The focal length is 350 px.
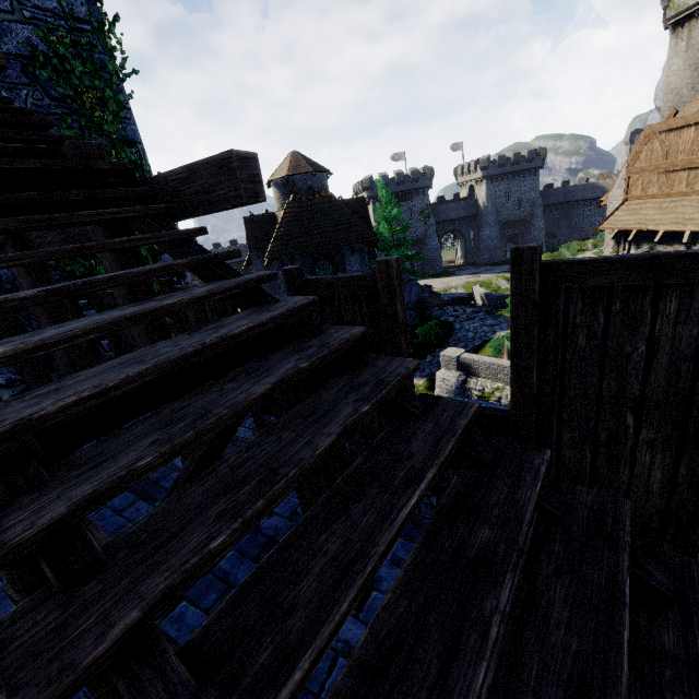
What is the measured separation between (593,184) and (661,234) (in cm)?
5670

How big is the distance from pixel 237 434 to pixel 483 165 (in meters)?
66.0

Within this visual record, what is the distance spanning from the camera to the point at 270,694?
84 cm

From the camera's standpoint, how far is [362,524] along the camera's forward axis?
125cm

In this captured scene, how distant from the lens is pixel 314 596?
1039 millimetres

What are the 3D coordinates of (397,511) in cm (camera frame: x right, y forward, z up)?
(17, 128, -59)

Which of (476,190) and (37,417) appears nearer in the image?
(37,417)

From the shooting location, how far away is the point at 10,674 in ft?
2.54

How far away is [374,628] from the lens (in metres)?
1.11

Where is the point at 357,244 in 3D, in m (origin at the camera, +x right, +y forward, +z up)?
(0.53, 22.73, 6.86)

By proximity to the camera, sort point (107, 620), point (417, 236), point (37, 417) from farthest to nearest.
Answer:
1. point (417, 236)
2. point (37, 417)
3. point (107, 620)

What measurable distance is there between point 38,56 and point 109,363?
8.38 metres

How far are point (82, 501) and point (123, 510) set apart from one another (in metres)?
4.49

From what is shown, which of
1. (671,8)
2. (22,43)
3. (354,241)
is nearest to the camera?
(22,43)

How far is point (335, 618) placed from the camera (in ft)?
3.21

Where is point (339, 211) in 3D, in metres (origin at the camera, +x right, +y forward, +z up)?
(-0.68, 22.83, 9.02)

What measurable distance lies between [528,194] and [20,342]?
7286 cm

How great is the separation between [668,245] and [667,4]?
3782cm

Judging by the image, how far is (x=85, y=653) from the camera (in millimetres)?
789

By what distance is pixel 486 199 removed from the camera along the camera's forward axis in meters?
60.2

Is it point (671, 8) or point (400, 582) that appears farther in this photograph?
point (671, 8)

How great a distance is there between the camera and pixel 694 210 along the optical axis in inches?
559

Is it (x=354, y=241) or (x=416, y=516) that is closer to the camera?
(x=416, y=516)
